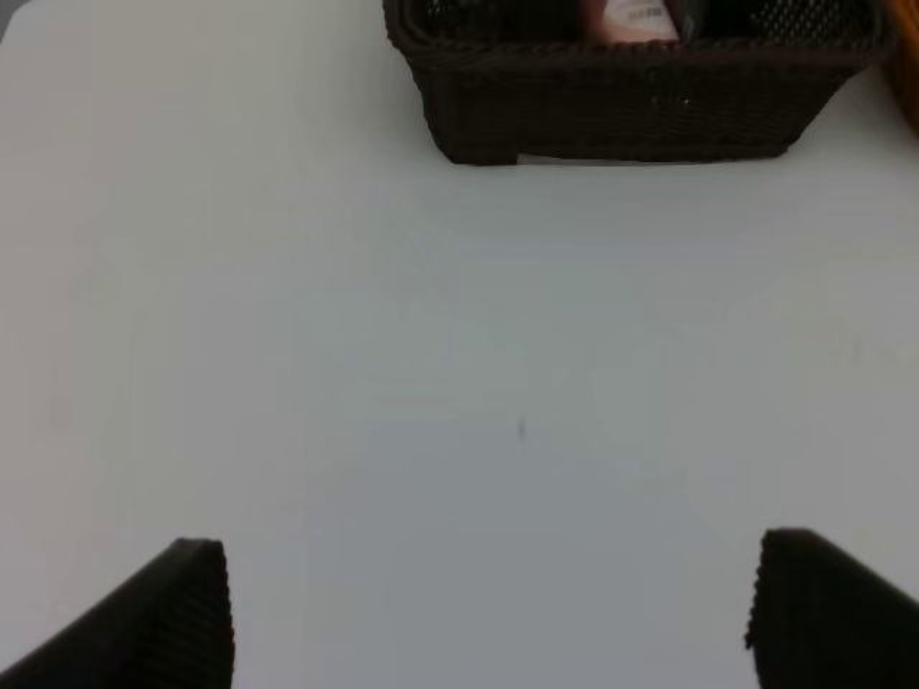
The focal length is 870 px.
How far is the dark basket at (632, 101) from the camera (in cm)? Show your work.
Physical size ~ 25.3 cm
Opposite edges: (415, 83), (843, 83)
Size in pixels = 843 - 415 = 428 px
Depth = focal length * physical size / size in pixels = 870 * 25.3 / 428 = 51.4 cm
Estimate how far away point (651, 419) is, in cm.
47.2
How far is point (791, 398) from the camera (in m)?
0.485
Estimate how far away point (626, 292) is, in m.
0.520
